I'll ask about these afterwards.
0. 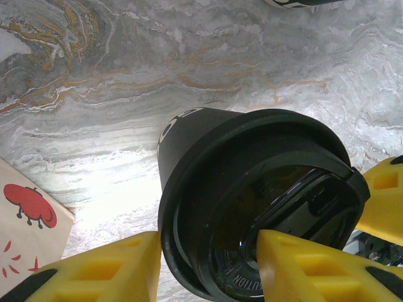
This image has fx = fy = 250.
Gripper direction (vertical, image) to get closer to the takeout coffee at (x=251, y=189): up.
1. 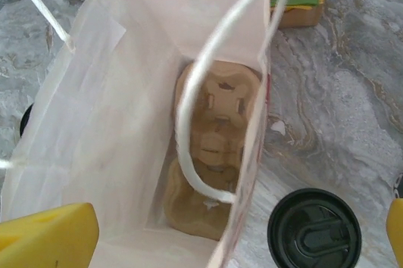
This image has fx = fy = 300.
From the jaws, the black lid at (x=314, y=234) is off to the right as seen in the photo.
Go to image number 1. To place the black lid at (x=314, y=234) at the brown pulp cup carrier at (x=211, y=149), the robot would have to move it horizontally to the left in the image.
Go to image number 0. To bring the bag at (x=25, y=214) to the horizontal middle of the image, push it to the right.
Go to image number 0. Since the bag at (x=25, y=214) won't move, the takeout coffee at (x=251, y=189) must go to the left in the image to meet it.
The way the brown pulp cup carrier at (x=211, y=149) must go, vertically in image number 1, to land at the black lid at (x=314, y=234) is down.
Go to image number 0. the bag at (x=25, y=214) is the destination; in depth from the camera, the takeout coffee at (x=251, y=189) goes farther
